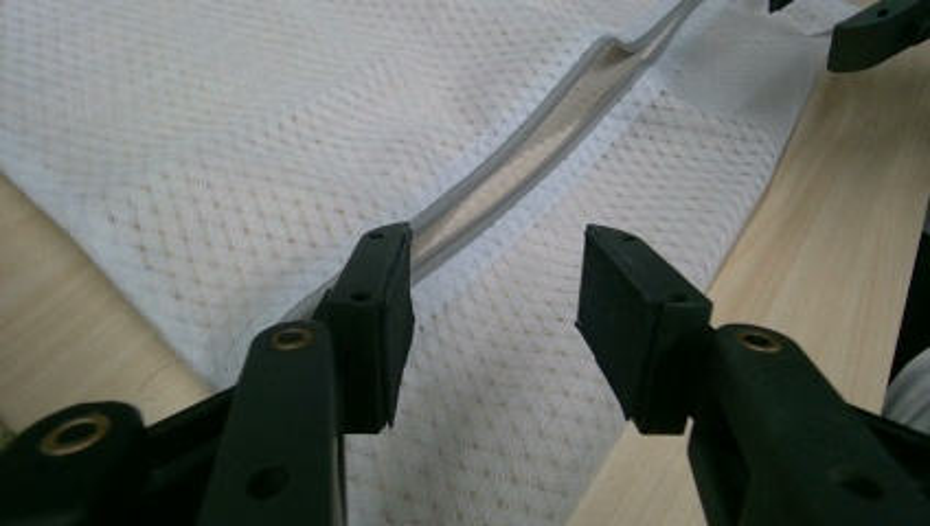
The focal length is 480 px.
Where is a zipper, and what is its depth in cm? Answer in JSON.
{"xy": [527, 165], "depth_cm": 19.1}
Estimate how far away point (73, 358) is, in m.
0.130
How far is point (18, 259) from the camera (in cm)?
14.3
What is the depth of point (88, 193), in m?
0.153
